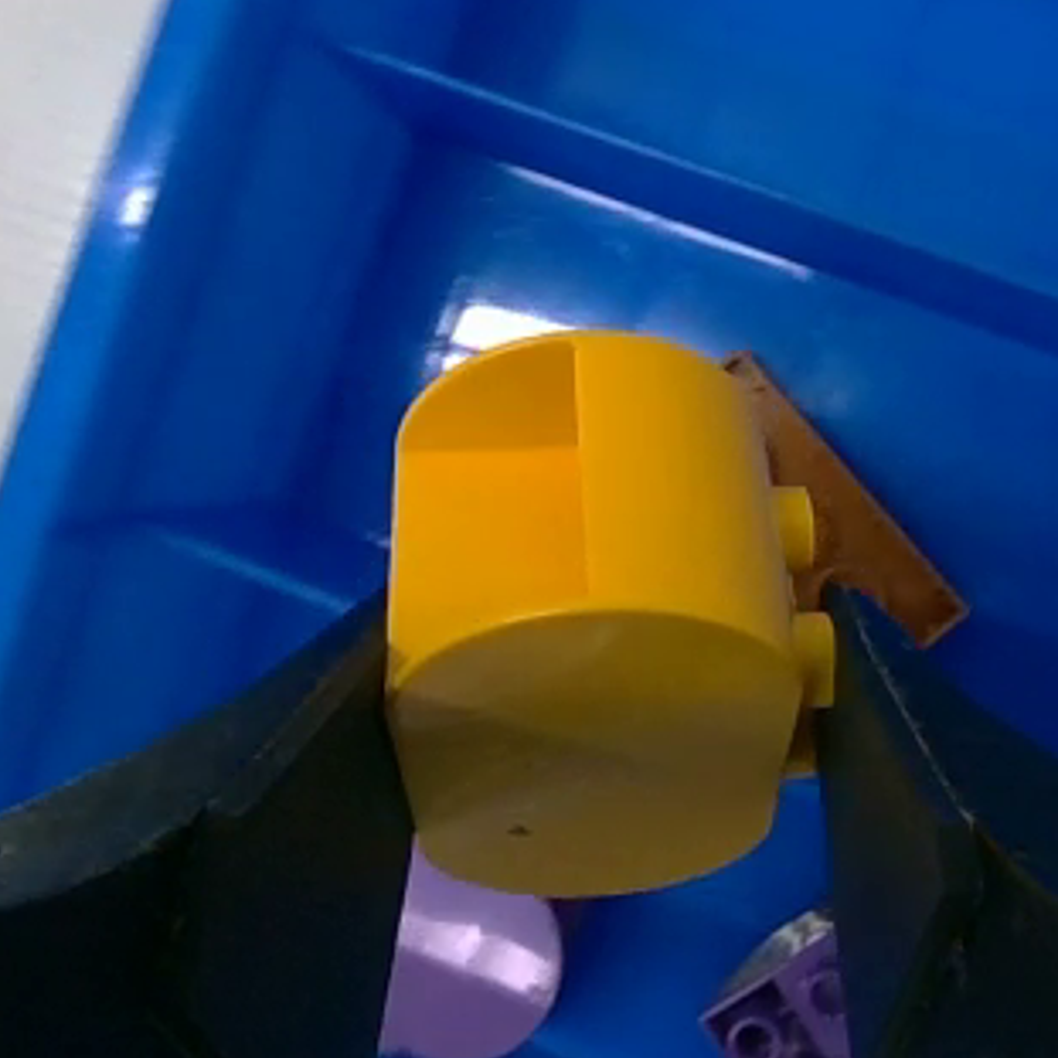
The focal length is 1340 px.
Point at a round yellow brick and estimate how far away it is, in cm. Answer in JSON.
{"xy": [586, 607], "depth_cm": 11.0}
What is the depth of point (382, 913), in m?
0.124
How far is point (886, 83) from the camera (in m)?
0.254
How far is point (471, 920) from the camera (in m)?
0.228
